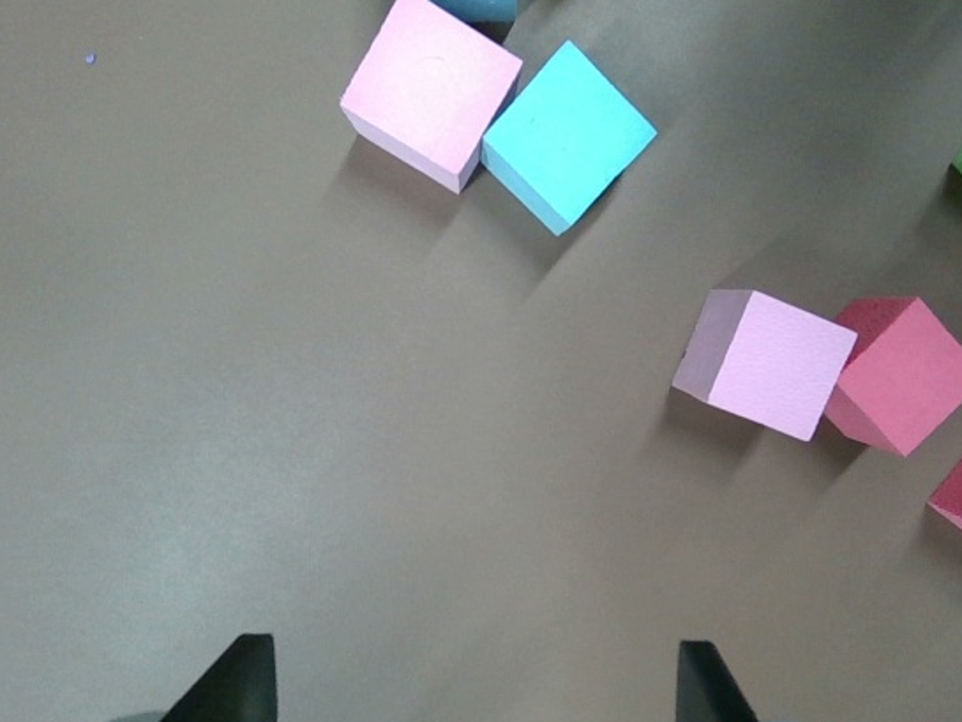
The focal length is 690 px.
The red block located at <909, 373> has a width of 8 centimetres.
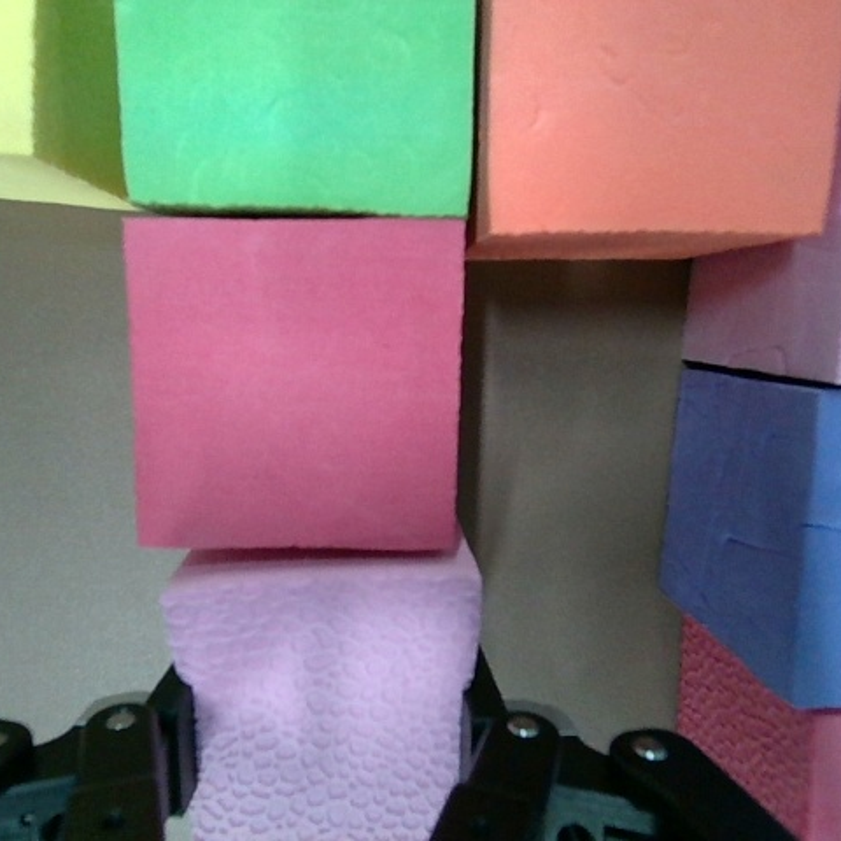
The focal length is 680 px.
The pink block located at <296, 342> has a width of 6 centimetres.
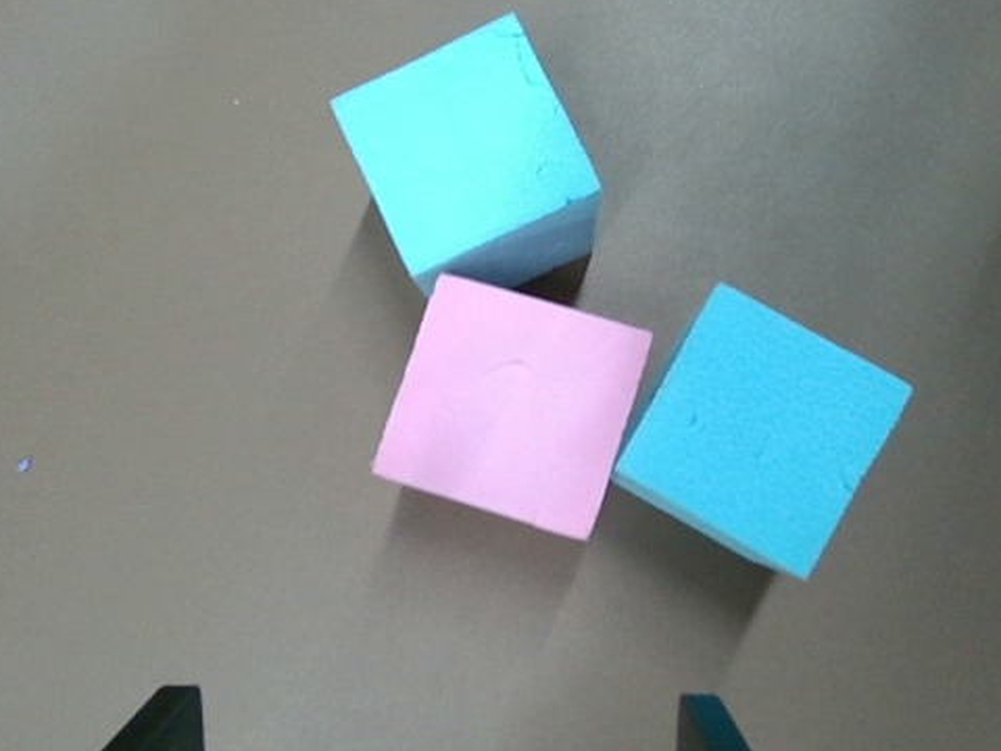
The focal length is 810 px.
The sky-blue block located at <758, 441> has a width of 6 centimetres.
